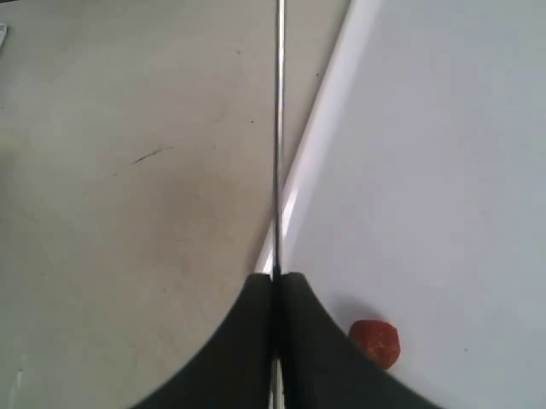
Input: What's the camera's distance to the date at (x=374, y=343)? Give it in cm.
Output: 20.9
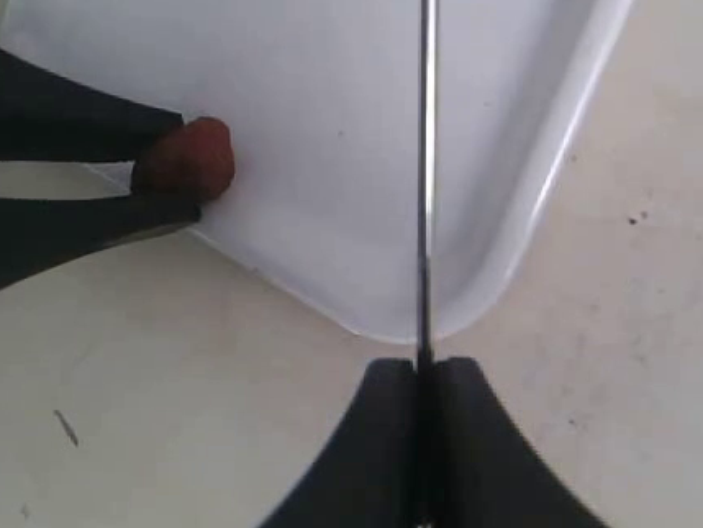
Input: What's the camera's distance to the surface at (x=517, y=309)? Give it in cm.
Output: 17.3
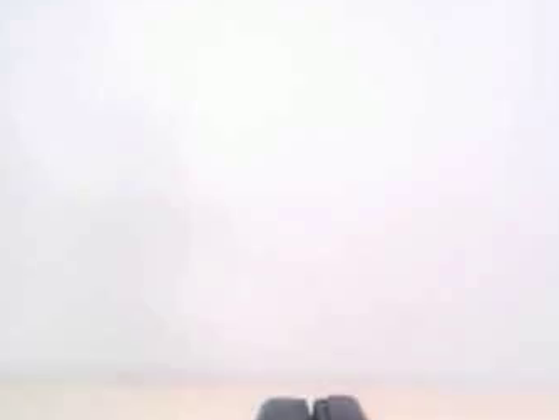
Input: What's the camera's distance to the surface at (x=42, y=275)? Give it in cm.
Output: 67.8
